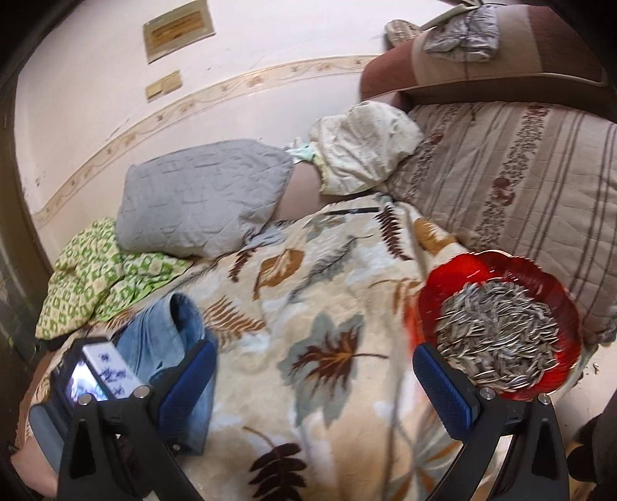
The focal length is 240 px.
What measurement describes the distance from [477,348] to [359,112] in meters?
0.677

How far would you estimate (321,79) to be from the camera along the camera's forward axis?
2.531 ft

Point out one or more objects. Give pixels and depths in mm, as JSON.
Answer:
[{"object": "blanket", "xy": [347, 308], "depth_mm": 328}]

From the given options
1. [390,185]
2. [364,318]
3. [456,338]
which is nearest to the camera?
[456,338]

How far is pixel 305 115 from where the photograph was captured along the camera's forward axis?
2.775 ft

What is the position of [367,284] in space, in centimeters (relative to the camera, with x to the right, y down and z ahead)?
(7.7, 1.8, 32.5)

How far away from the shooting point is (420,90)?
1.648 ft

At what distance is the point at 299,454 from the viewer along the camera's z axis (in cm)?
16.9

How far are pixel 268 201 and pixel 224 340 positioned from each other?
417mm

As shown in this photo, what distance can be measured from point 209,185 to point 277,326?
46.9 cm

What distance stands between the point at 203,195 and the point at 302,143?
1.319 ft

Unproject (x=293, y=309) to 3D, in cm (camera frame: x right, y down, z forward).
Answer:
(-2.4, 4.8, 29.7)

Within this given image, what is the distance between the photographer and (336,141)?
0.668 meters

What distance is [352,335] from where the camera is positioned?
286 mm

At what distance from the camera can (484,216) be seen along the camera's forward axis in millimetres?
308

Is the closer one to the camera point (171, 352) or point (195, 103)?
point (171, 352)

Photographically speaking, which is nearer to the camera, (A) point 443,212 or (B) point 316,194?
(A) point 443,212

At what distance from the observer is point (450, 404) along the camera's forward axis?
0.066 metres
